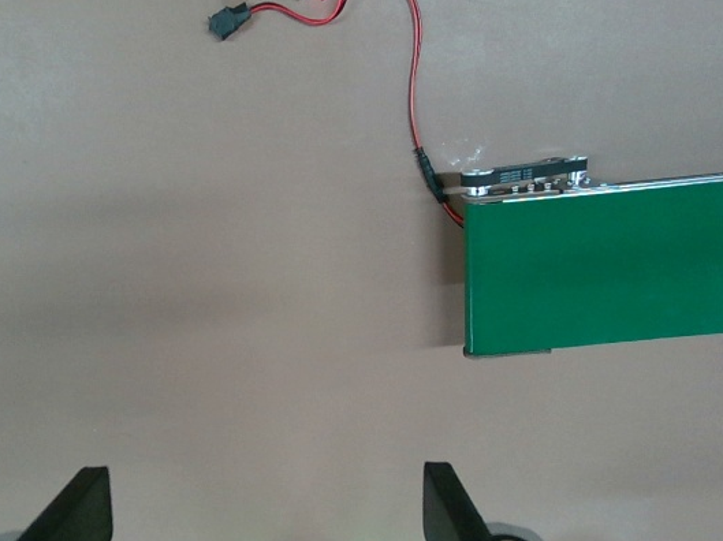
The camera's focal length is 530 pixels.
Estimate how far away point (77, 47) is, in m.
0.487
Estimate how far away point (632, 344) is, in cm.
58.4
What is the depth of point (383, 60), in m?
0.491
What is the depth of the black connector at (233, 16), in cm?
48.1
